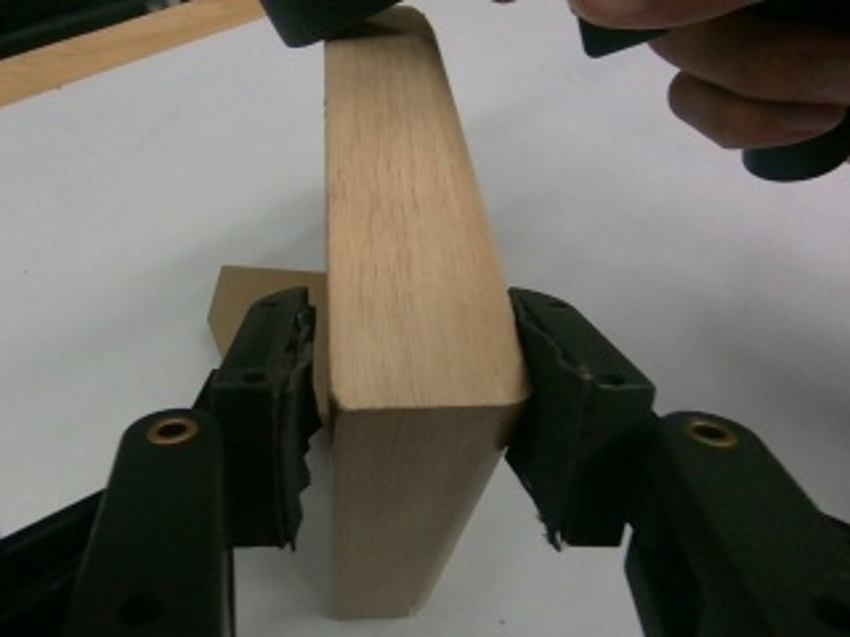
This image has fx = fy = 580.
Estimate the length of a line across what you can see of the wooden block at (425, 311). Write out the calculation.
Physical span ~ 2.5 cm
Endpoints: (331, 314), (509, 310)
Apparent span = sqrt((509 - 331)**2 + (314 - 310)**2) = 178 px
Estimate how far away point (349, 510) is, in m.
0.096
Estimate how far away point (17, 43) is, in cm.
158.7
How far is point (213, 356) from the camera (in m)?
0.224
